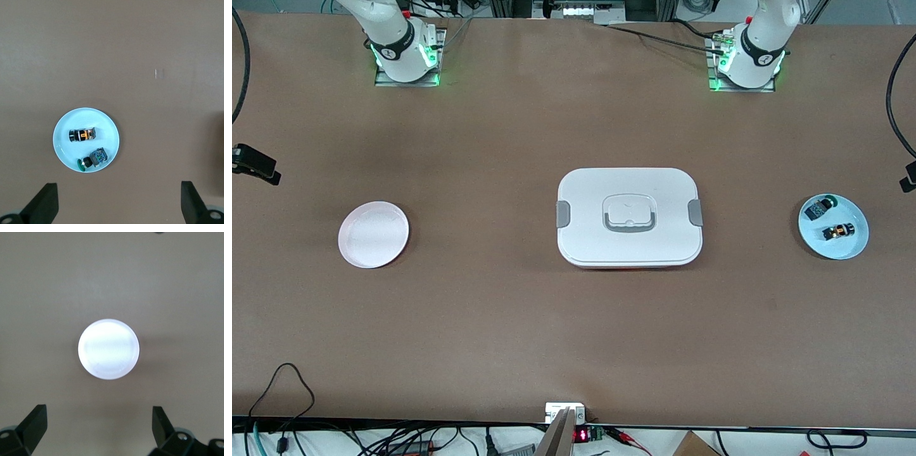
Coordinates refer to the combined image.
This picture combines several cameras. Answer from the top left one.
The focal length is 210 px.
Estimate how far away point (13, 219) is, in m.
0.104
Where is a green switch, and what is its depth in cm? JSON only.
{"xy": [93, 159], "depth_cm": 58.7}
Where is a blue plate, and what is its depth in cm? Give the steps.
Location: (63, 143)
Endpoints: (53, 140), (119, 140)
Apparent span = 119 − 53 = 66 px
True span ≈ 18.9 cm
Distance from the camera = focal length × true span ÷ apparent span = 210 × 18.9 ÷ 66 = 60.1 cm
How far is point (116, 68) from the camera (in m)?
0.590
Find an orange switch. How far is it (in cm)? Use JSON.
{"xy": [83, 134], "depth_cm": 56.8}
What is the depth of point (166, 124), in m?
0.606
